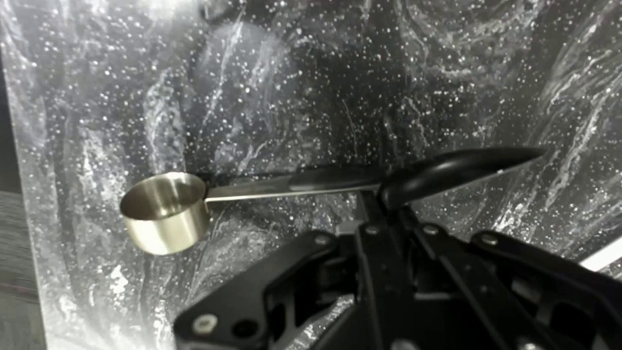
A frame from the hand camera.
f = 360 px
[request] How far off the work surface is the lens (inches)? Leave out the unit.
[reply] 6.8
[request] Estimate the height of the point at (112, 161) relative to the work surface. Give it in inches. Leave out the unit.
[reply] 0.0
